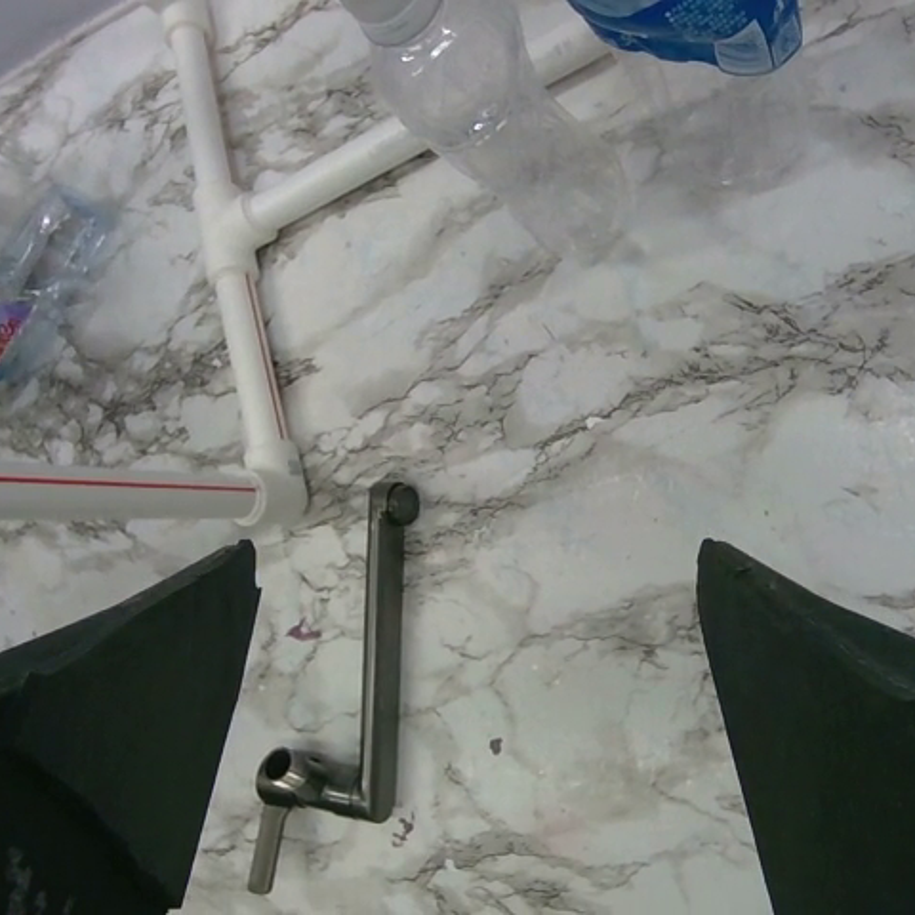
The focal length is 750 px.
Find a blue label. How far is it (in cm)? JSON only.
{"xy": [736, 37], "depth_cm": 25.8}
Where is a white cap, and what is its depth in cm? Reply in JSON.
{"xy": [397, 29], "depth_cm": 24.1}
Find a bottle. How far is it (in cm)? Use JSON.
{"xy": [452, 71], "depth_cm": 26.2}
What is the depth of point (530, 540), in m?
0.416
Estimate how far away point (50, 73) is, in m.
0.632
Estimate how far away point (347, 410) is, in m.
0.474
